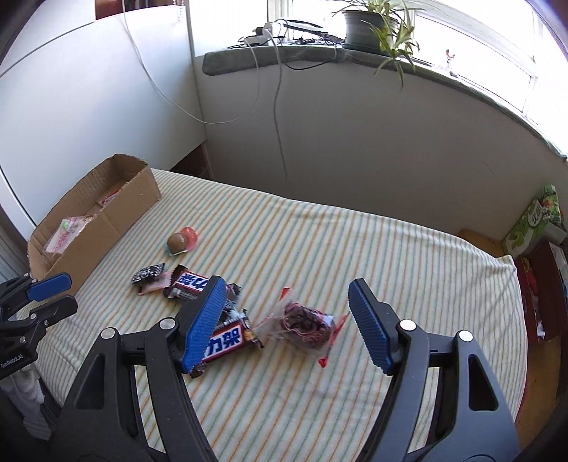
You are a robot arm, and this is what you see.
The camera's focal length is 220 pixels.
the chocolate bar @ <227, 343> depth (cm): 15.9
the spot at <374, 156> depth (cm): 53.0
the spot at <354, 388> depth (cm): 14.1
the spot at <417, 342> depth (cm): 6.0
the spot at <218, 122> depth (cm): 64.5
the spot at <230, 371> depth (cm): 15.9
